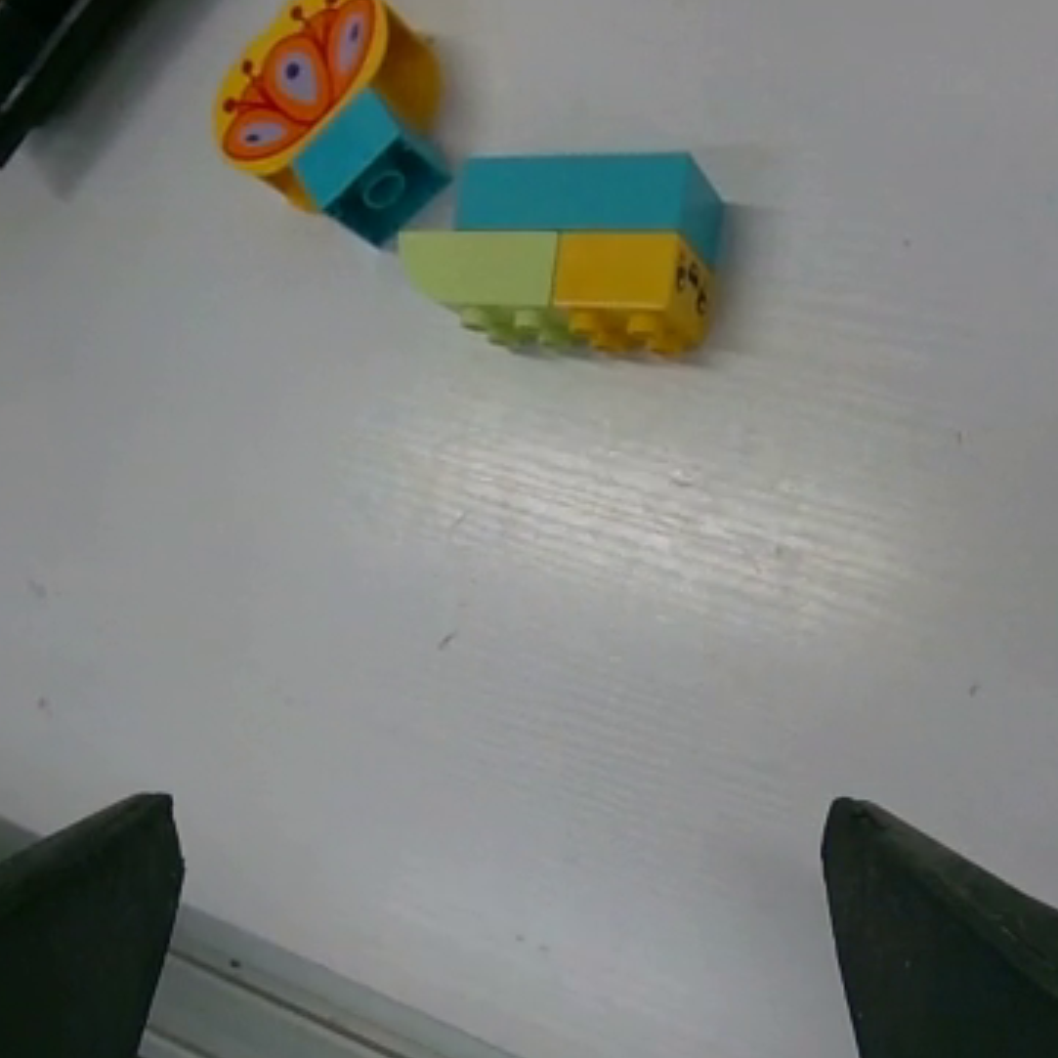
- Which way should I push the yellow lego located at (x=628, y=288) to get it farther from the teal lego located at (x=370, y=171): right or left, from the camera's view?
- right
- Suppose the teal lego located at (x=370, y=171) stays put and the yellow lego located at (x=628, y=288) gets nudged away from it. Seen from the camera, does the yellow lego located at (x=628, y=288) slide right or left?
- right
